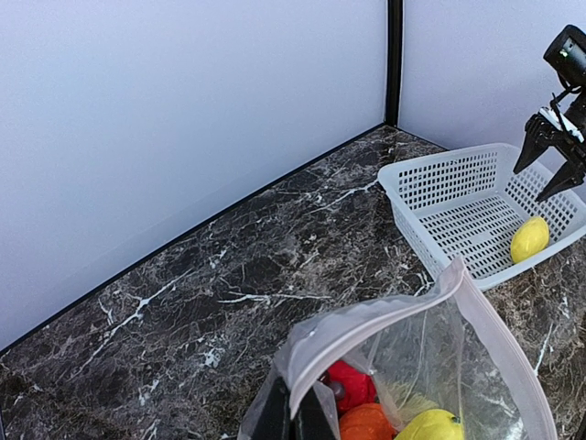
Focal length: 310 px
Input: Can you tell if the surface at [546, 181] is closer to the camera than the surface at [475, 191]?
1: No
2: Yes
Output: 2
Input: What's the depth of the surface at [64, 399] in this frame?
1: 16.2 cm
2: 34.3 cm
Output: 2
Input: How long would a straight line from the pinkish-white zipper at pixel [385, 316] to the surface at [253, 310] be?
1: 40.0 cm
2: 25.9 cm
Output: 1
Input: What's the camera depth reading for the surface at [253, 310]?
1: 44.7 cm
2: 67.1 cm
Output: 1
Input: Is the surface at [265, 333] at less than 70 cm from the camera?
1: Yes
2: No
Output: 1
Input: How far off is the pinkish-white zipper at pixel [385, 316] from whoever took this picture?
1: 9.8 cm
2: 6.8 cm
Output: 2
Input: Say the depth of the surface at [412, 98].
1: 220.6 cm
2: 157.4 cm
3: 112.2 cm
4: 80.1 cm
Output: 4
